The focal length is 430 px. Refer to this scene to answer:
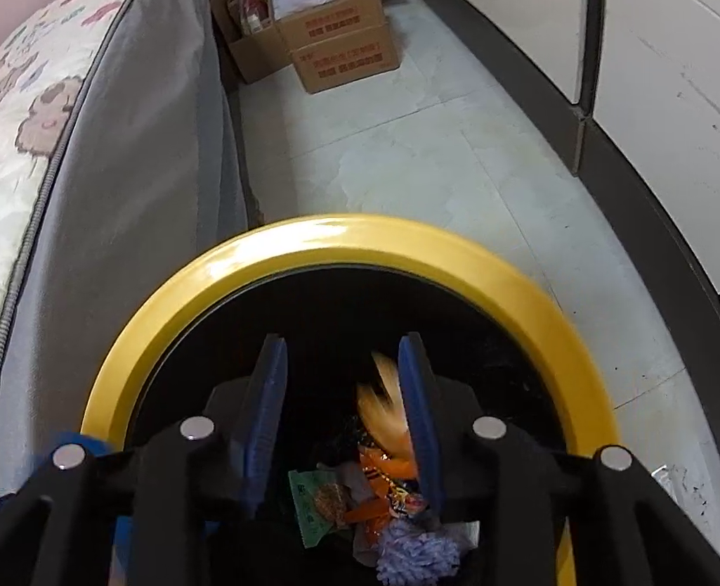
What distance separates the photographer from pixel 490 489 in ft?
0.224

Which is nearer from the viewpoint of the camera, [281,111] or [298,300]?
[298,300]

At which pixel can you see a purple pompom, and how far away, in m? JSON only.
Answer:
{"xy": [415, 556], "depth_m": 0.280}

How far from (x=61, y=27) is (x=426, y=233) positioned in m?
0.953

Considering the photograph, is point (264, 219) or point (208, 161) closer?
point (208, 161)

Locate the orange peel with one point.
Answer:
[386,404]

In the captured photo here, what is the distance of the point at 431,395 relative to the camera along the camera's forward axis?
0.092 metres

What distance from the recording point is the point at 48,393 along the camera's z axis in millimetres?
243

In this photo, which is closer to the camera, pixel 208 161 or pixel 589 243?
pixel 208 161

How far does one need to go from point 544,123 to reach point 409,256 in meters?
0.781

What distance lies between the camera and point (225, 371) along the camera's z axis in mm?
272

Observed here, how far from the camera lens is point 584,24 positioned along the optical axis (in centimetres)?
48.7

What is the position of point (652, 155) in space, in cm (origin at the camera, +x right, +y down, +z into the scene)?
(42.1, -17.9, 48.9)

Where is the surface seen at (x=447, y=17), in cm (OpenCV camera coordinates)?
(27.1, -80.1, 107.1)

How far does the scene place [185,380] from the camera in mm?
251

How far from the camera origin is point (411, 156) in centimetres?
93.7

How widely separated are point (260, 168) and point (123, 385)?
0.914 m

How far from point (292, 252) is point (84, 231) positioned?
242 mm

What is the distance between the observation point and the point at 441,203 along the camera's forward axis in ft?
2.833
